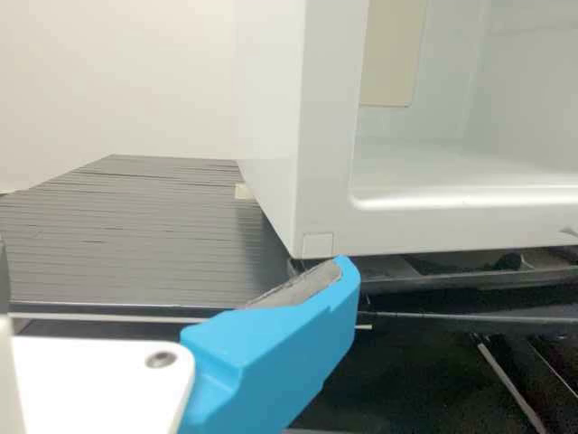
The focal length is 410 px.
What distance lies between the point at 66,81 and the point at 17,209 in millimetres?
554

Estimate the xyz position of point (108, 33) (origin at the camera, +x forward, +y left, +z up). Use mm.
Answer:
(858, 377, 384)

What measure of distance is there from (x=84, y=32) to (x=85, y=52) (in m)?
0.041

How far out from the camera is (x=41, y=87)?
0.885 metres

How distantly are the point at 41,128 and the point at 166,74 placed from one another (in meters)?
0.307

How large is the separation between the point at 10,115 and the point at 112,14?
1.049ft

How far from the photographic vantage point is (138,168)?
0.656 m

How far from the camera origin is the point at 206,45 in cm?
86.8

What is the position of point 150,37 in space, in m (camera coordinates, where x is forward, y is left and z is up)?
(0.862, 0.291, 0.376)

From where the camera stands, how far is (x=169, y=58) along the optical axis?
874 mm

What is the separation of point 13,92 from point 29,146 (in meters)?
0.117

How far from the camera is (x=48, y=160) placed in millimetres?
932

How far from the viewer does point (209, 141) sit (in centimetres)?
92.6

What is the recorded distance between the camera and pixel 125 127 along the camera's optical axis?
2.997 feet

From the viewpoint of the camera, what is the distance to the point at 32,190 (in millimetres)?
522

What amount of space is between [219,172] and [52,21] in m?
0.548

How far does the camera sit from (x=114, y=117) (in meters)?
0.906

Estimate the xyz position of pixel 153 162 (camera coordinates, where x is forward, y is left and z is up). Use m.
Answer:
(0.705, 0.235, 0.093)
